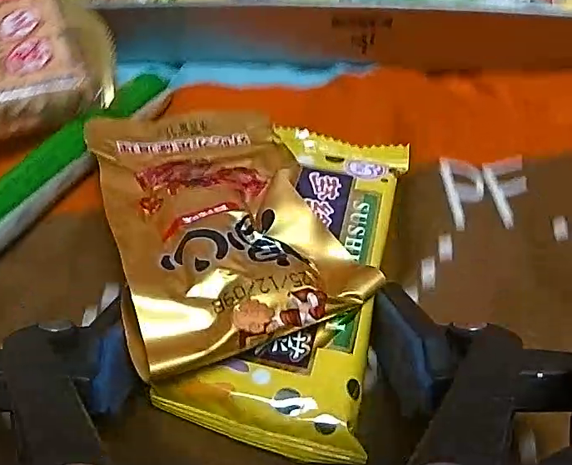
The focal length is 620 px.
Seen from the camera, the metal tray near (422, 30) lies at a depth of 23.1 cm.
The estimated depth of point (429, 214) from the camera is 18.3 cm.
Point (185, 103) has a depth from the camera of 23.6 cm.
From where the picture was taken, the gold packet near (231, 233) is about 13.9 cm away.
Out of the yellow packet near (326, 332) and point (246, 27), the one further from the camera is point (246, 27).
